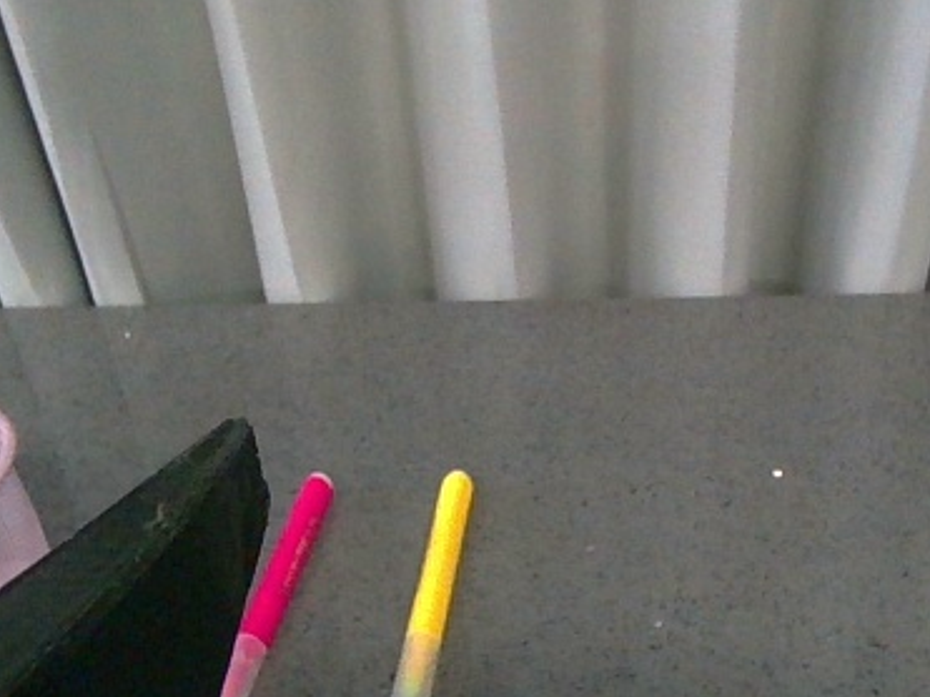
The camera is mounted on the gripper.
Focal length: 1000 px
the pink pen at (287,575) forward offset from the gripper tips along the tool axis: 23.4 centimetres
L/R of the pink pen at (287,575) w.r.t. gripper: left
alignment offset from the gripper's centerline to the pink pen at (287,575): left by 13.9 centimetres, down by 29.0 centimetres
